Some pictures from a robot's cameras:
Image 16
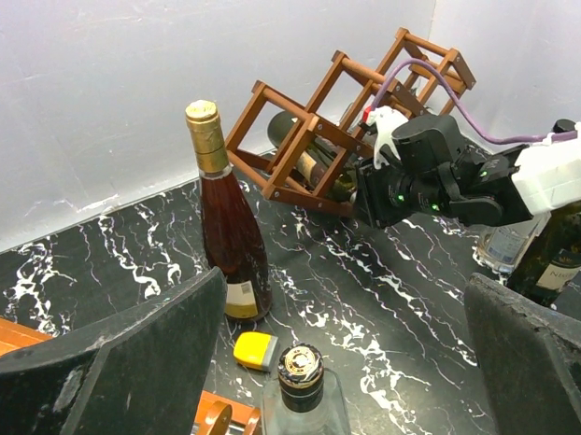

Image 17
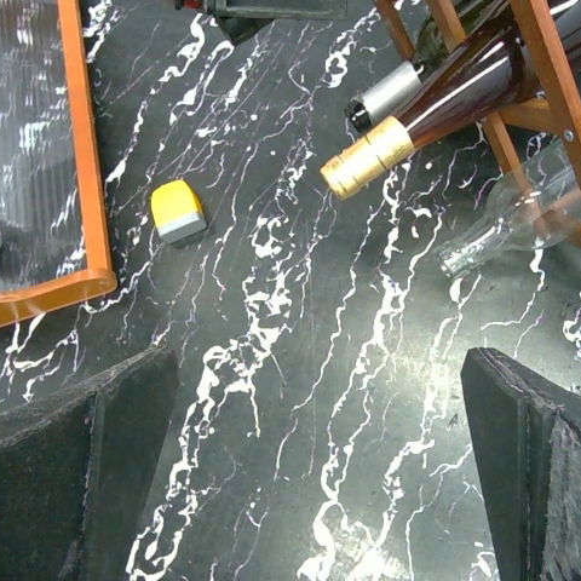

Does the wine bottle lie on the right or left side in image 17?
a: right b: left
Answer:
a
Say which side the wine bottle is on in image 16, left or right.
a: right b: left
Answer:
a
